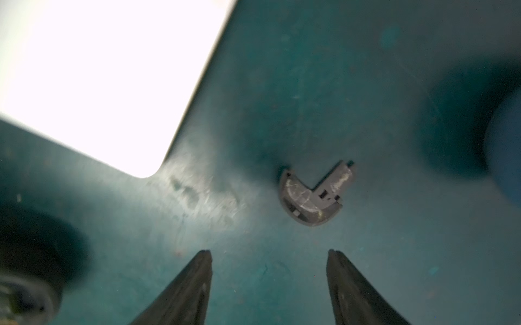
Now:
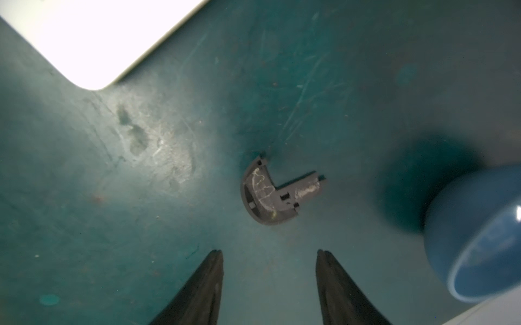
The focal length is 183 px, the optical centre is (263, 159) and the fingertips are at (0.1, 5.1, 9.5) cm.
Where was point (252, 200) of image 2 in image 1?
[295, 209]
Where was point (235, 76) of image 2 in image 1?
[241, 116]
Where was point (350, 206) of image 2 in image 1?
[392, 178]
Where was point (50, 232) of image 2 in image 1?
[156, 290]
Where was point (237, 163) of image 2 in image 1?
[270, 183]
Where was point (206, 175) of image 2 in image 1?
[249, 203]
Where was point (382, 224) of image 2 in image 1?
[436, 181]
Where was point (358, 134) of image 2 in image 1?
[368, 109]
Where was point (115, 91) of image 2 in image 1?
[164, 169]
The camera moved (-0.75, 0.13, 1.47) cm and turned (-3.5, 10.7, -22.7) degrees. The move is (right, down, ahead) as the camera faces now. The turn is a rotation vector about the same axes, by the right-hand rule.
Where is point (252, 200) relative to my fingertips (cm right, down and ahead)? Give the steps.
Same point in image 1: (295, 209)
Lens distortion: small, but non-square pixels can throw off triangulation
Depth ≈ 13.0 cm
Right of the camera ≈ -0.8 cm
Down from the camera ≈ 2.7 cm
Offset = (right, down, depth) - fingertips = (-0.8, 2.7, 13.0) - (0.1, 5.1, 9.5) = (-0.9, -2.4, 3.5) cm
Between the fingers? no
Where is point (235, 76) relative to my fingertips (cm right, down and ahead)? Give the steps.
Same point in image 1: (241, 116)
Lens distortion: small, but non-square pixels can throw off triangulation
Depth ≈ 10.1 cm
Right of the camera ≈ -1.6 cm
Down from the camera ≈ -4.3 cm
Offset = (right, down, depth) - fingertips = (-1.6, -4.3, 10.1) - (0.1, 5.1, 9.5) = (-1.7, -9.4, 0.6) cm
Between the fingers? no
